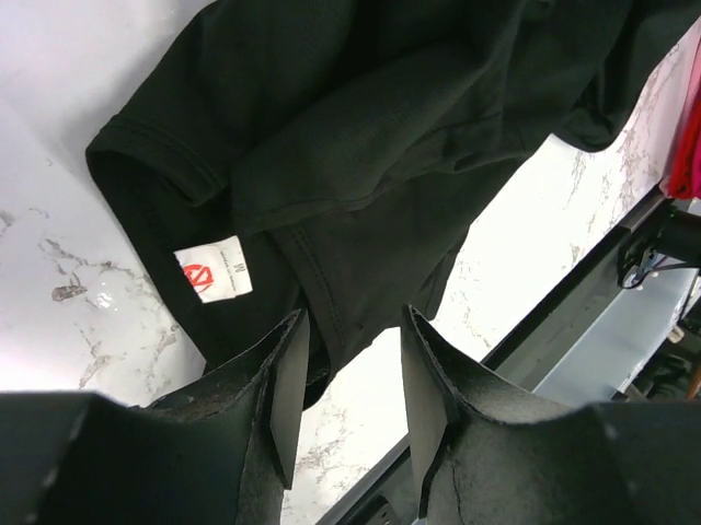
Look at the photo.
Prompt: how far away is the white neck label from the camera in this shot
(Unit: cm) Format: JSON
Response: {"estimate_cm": 18}

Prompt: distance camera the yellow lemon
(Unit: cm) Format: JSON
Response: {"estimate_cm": null}

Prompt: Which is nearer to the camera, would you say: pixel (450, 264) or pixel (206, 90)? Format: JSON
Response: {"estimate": "pixel (206, 90)"}

